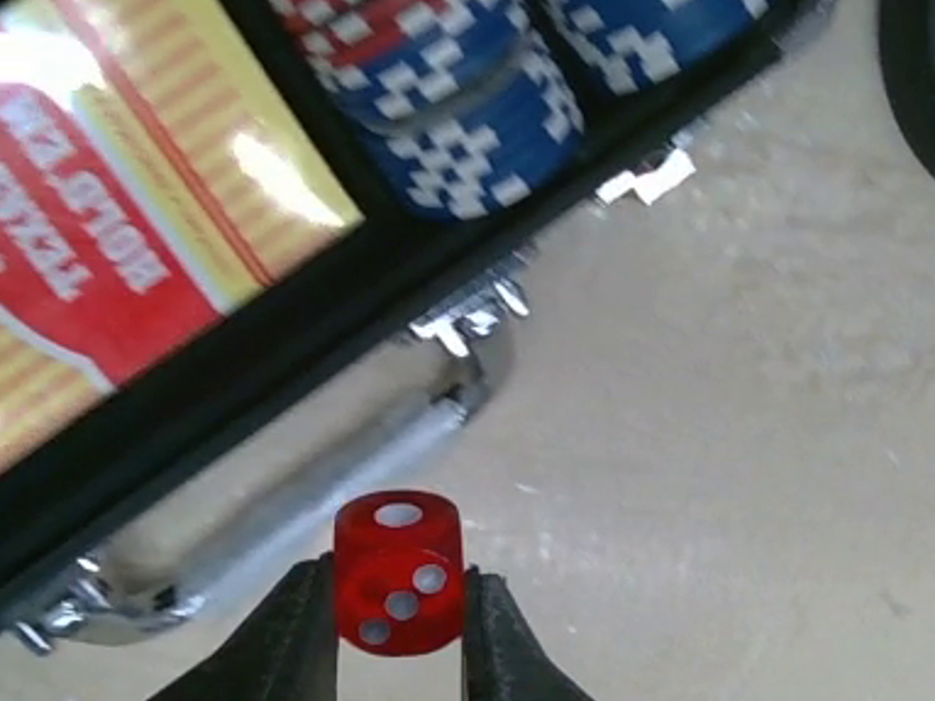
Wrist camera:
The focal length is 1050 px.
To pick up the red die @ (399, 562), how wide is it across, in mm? 17 millimeters
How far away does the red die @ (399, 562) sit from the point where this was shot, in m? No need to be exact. 0.14 meters
